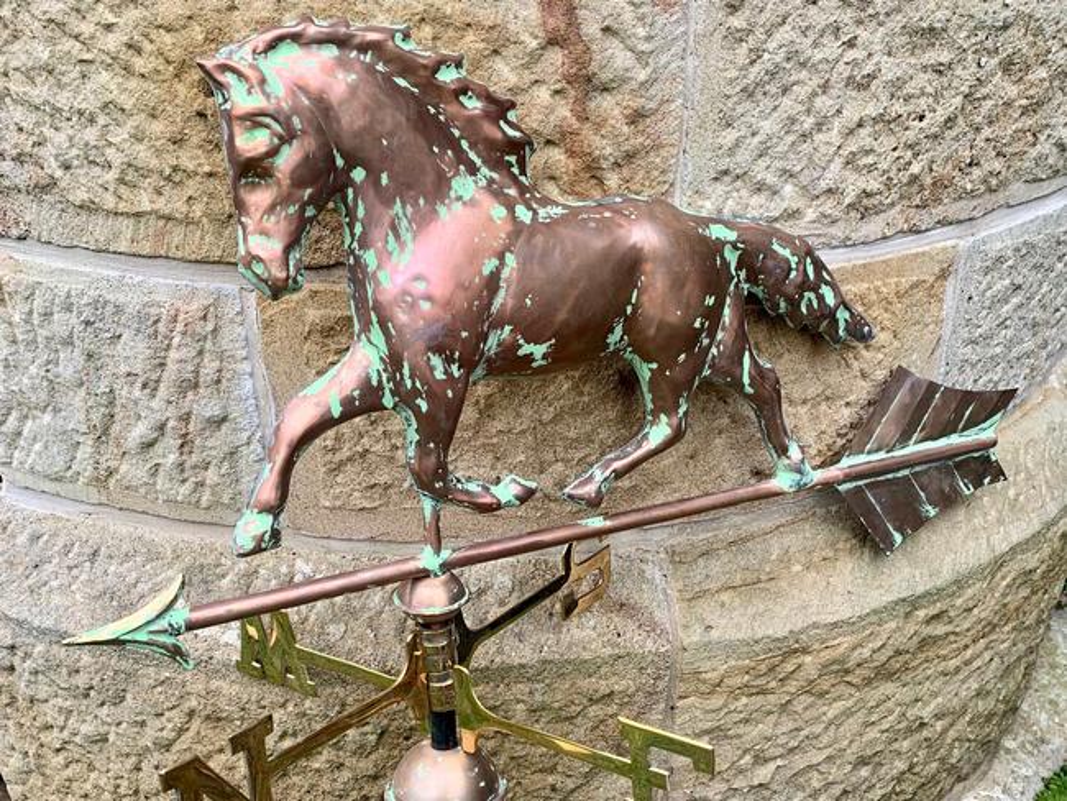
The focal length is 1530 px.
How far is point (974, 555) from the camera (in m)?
1.787
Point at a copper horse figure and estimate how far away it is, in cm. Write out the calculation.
Position in the image: (480, 265)
Edges: (224, 137), (810, 471)
Size in the image = sqrt((810 - 224)^2 + (471 - 137)^2) = 675 px
Physical size: about 56.8 cm
Depth = focal length * physical size / size in the image = 1530 * 56.8 / 675 = 128.7 cm
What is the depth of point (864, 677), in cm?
176.0
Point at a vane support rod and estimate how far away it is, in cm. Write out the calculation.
Position in the image: (567, 534)
Edges: (186, 626), (993, 442)
Size in the image = sqrt((993 - 186)^2 + (626 - 442)^2) = 828 px
Physical size: about 75.8 cm
Depth = focal length * physical size / size in the image = 1530 * 75.8 / 828 = 140.1 cm
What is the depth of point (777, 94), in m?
1.439
